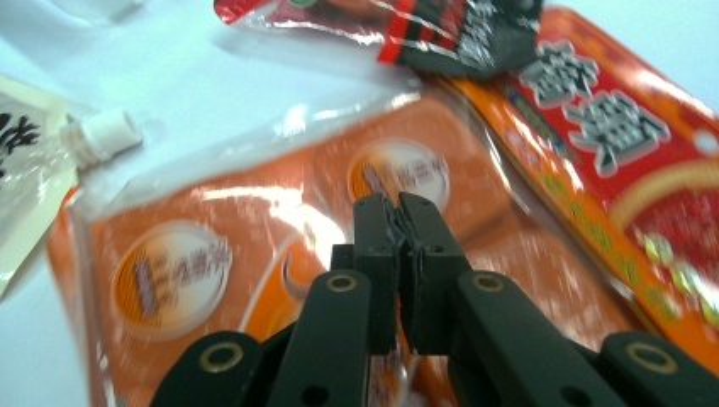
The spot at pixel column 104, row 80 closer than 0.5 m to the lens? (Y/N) Y
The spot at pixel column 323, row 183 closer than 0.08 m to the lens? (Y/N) N
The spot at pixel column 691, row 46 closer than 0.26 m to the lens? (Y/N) Y
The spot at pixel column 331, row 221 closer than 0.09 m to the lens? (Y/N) N
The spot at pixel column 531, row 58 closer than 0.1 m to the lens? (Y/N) N
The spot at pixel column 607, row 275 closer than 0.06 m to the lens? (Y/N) N
